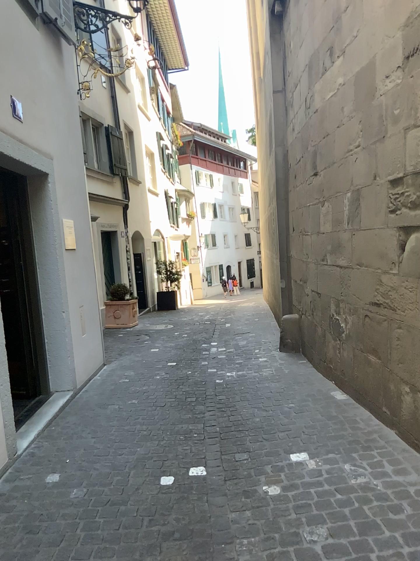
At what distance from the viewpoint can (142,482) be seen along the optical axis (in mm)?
2709

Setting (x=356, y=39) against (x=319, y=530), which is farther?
(x=356, y=39)

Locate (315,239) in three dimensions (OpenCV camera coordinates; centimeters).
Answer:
(105, -40, 468)

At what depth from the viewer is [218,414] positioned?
3.78m

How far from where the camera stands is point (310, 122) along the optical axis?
465 centimetres

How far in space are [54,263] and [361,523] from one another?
3.33 m

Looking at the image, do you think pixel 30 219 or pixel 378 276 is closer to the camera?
pixel 378 276

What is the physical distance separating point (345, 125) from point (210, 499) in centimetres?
285

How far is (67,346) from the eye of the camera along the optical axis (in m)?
4.50

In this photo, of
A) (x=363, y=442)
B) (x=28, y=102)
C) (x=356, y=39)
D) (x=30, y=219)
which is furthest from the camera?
(x=30, y=219)

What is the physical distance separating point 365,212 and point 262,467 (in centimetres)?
190

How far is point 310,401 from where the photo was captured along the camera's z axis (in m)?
3.89

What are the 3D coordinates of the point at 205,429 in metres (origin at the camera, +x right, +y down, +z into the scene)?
(-0.04, 1.12, 3.47)

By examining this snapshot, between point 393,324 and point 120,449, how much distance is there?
200 centimetres

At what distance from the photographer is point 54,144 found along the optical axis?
175 inches

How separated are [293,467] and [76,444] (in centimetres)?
153

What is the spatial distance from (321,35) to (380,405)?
3.25 metres

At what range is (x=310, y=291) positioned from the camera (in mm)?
4961

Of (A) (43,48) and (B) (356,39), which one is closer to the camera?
(B) (356,39)

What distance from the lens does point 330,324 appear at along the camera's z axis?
14.2 feet

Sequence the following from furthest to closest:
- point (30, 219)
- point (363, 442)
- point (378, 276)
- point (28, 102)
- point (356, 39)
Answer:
point (30, 219), point (28, 102), point (356, 39), point (378, 276), point (363, 442)

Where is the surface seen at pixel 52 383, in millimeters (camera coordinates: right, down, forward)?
(-1499, 989, 4418)

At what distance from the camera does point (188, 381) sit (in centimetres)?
476
